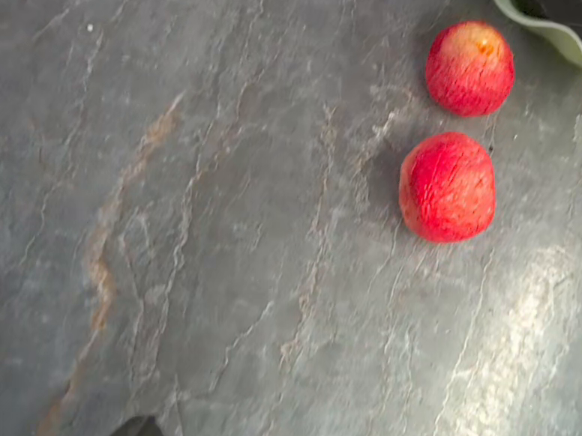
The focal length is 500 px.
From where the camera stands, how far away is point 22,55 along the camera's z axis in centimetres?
30.7

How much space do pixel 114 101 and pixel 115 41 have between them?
0.114 ft

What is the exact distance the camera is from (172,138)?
298 mm

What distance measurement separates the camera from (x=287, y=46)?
310 millimetres

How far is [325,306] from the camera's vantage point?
0.28 m

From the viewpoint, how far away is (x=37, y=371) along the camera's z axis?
0.28 meters

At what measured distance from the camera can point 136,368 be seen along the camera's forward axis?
27.5 centimetres

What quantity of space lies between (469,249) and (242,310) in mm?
129

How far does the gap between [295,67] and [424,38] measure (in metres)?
0.09

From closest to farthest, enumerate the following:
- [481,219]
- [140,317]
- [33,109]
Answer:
[481,219], [140,317], [33,109]

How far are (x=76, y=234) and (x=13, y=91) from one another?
8.2cm

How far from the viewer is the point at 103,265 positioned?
0.28m

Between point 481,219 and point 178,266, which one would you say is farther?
point 178,266

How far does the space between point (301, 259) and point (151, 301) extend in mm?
75

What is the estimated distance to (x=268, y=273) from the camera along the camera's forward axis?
11.15 inches

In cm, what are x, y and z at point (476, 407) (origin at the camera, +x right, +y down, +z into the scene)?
(10.1, 9.5, 26.9)

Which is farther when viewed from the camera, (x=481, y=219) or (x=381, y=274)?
(x=381, y=274)

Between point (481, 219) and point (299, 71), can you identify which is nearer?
point (481, 219)

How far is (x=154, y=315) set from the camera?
0.917 ft

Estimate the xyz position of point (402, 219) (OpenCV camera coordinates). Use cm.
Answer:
(6.6, 0.0, 28.9)

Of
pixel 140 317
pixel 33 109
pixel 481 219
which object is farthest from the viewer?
pixel 33 109

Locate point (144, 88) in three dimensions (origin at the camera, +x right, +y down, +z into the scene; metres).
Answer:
(-0.078, -0.070, 0.304)

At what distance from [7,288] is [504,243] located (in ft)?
0.84
